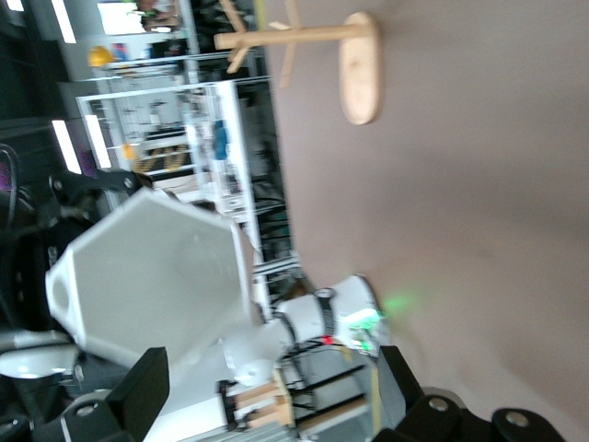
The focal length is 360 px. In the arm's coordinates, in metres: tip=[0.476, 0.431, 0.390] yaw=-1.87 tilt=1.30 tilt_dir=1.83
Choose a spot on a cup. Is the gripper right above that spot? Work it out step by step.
Cup: pixel (157, 271)
Going straight down, the gripper lands: right of the image
Gap right in the image ≈ -0.119 m
Gap up in the image ≈ -0.042 m
Image right, in the arm's axes = (cos(yaw), sin(yaw)) = (cos(-1.87), sin(-1.87)) = (-0.295, -0.956)
Image up, in the arm's axes = (-sin(yaw), cos(yaw)) = (0.956, -0.295)
Move = gap right × image right + gap up × image up = -0.119 × (-0.295, -0.956) + (-0.042) × (0.956, -0.295) = (-0.005, 0.126) m
Goal = tip + move = (0.476, 0.431) + (-0.005, 0.126) = (0.471, 0.557) m
Length of the move = √((-0.005)² + 0.126²) = 0.126 m
Lined up (within 0.02 m)? 0.126 ≥ 0.02, so no
